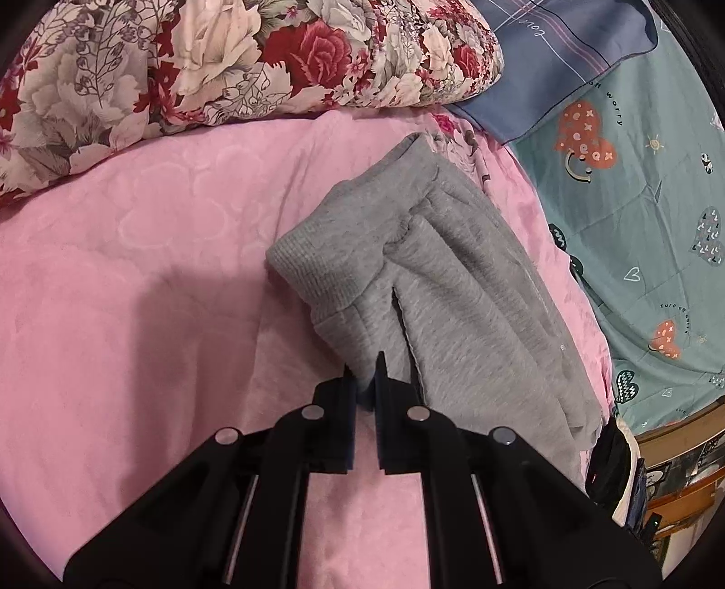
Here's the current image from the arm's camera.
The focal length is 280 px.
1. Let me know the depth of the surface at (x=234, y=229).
13.2 centimetres
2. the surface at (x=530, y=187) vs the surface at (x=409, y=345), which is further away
the surface at (x=530, y=187)
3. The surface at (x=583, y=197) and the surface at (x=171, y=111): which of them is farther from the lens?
the surface at (x=583, y=197)
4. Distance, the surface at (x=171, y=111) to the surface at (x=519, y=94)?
54.5 centimetres
